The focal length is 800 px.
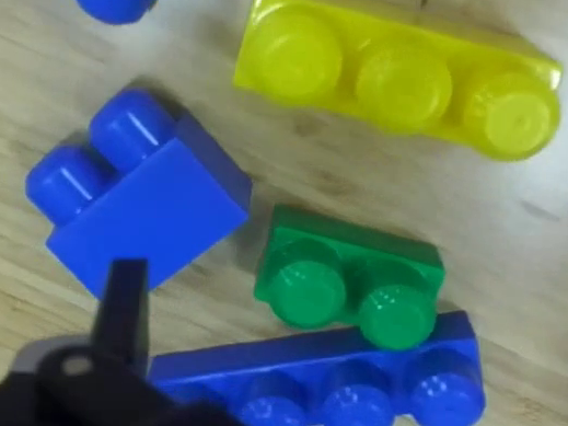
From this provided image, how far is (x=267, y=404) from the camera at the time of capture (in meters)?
0.292

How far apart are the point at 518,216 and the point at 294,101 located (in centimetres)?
11.4

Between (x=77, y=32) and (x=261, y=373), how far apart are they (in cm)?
14.0

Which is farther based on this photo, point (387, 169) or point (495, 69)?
point (387, 169)

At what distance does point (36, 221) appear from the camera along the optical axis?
30.5cm

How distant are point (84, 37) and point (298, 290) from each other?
11.5cm

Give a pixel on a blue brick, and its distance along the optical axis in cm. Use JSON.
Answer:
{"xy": [359, 389], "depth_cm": 29.0}

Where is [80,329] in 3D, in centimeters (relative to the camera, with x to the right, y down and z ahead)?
(-8.3, 4.8, 32.4)

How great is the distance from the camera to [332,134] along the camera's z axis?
29.0 cm

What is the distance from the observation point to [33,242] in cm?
30.8

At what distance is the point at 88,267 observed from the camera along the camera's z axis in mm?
276

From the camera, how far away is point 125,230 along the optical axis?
271 millimetres

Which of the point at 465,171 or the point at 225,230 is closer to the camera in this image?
the point at 225,230

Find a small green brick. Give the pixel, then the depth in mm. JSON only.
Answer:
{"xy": [348, 275], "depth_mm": 288}

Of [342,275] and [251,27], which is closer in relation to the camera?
[251,27]

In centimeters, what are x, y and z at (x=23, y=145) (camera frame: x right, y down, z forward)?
(-9.7, -2.5, 29.2)

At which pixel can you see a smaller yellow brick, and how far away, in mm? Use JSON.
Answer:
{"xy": [397, 69], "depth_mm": 223}

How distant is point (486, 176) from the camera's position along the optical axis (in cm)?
29.6

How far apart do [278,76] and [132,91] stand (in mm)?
65

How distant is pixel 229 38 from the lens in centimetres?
27.7
